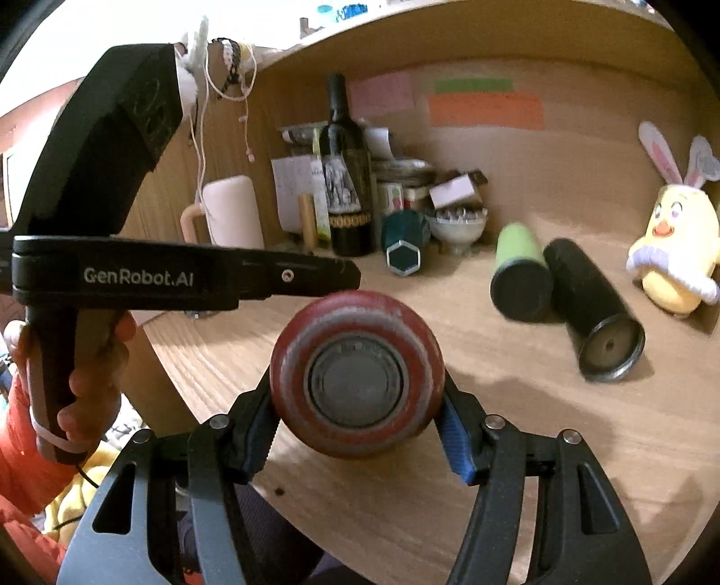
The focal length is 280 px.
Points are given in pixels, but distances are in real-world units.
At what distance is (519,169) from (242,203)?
1.507 feet

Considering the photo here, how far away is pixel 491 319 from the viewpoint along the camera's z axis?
0.255 metres

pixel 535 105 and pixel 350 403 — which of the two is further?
pixel 535 105

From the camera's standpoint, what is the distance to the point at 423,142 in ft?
1.525

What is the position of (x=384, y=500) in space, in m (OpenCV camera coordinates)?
(0.016, 0.106, 0.118)

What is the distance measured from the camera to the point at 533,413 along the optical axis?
149 mm

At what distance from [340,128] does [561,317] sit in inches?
15.18

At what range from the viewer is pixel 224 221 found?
0.370 m

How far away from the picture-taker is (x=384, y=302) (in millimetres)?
88

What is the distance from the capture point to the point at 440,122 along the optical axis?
0.423 meters

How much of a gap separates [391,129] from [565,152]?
345 millimetres

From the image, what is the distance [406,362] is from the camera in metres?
0.085

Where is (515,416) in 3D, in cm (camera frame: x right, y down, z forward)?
(11.0, 7.8, 15.2)

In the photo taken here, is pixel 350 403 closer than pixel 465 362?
Yes

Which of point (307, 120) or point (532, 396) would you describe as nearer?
point (532, 396)

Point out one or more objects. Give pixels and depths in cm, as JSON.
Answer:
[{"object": "red metal cup", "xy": [358, 376], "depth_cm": 8.5}, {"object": "wooden table", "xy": [549, 401], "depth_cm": 15.4}, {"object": "white mug", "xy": [232, 212], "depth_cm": 36.9}]

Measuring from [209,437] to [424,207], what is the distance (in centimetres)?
45.4

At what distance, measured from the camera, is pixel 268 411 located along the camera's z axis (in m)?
0.089
